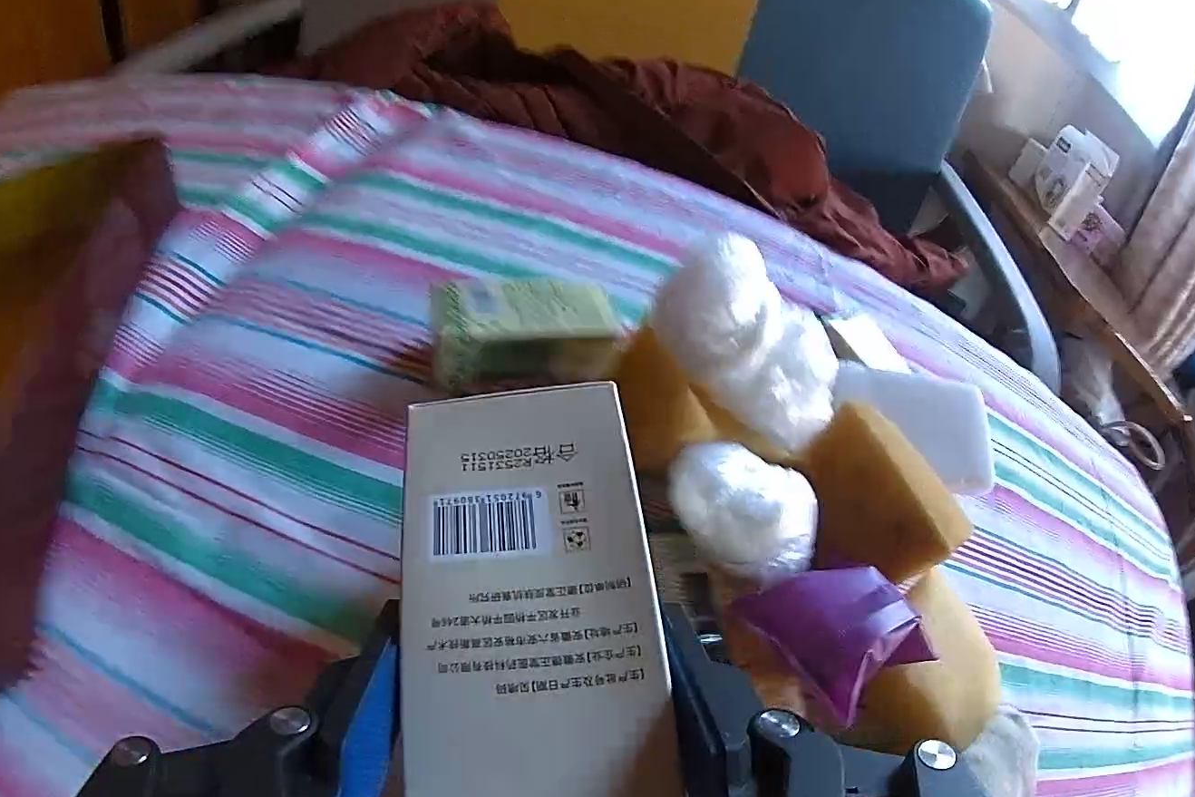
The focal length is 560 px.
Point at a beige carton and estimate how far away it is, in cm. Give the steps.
Position in the image: (526, 558)
Endpoints: (400, 631), (658, 605)
Apparent span = √((658 - 400)² + (631 - 605)²) = 259 px
Real span ≈ 5.1 cm
Depth = focal length × real span / apparent span = 560 × 5.1 / 259 = 11.0 cm
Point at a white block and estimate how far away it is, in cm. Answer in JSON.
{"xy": [925, 422], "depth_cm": 21.8}
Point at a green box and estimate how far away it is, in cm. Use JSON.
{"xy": [526, 323], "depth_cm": 20.4}
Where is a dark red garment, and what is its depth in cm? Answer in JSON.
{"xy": [626, 96], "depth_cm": 39.7}
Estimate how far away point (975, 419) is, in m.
0.21
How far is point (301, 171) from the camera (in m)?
0.29
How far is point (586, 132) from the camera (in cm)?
41.4
